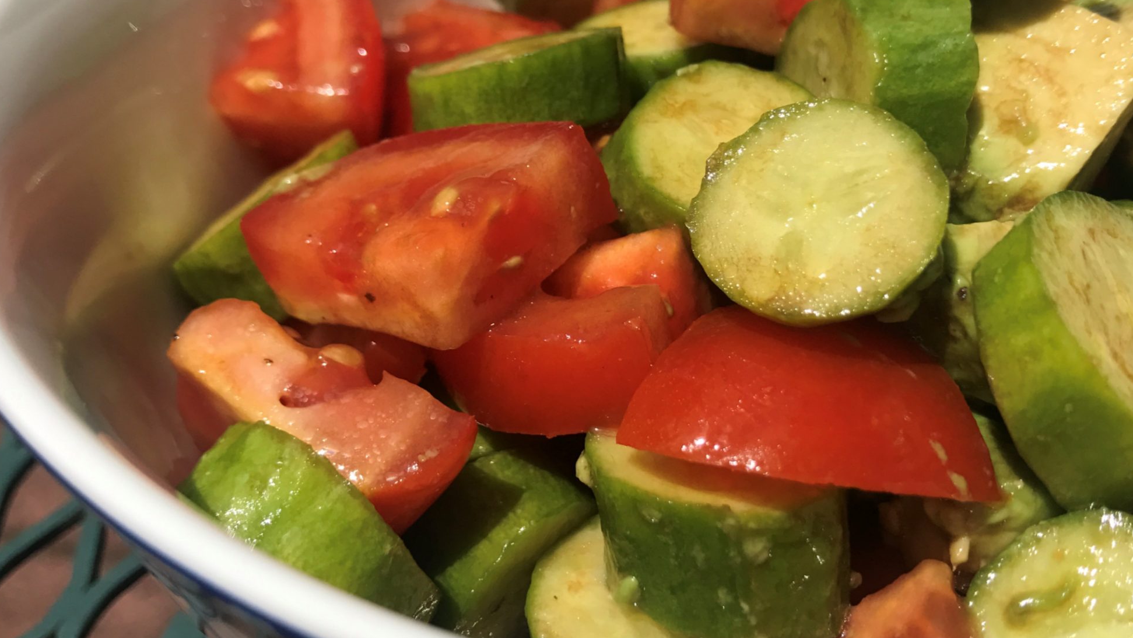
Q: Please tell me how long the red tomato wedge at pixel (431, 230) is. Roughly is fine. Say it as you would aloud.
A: Four centimetres
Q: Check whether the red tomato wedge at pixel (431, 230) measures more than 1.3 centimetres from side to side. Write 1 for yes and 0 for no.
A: 1
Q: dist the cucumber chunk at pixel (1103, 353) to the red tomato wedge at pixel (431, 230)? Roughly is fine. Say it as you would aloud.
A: Seven centimetres
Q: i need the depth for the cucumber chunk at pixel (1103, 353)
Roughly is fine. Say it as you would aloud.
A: Fourteen centimetres
